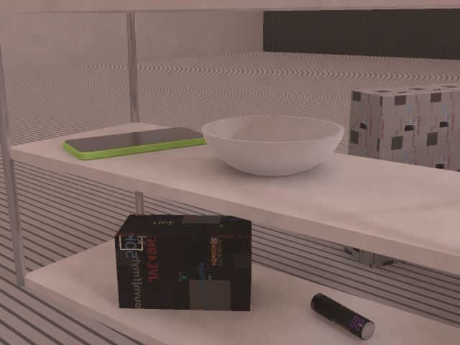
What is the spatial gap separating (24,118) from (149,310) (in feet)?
4.206

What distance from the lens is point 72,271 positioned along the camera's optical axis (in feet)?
2.094

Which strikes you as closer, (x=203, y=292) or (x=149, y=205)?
(x=203, y=292)

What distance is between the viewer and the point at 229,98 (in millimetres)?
2063

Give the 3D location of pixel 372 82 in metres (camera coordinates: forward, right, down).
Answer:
(2.521, 0.641, -0.405)

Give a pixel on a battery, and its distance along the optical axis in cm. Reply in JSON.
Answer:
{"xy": [343, 316], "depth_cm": 51.0}

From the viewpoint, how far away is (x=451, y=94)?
25.50 inches

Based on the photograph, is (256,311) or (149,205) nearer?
(256,311)

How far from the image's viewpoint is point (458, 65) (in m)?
3.360

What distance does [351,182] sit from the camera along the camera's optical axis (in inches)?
18.03

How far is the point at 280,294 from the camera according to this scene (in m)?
0.582

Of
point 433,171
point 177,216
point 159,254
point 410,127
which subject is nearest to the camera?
point 433,171

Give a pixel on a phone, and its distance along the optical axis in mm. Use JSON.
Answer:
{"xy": [133, 143], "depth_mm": 566}

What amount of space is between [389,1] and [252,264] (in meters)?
0.402

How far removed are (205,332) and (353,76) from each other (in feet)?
7.939

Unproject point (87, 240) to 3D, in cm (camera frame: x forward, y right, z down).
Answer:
(75.5, -19.2, 9.1)

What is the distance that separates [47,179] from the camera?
3.419 ft

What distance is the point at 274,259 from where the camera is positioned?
693 mm

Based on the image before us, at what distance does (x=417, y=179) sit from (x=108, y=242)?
41.1 cm
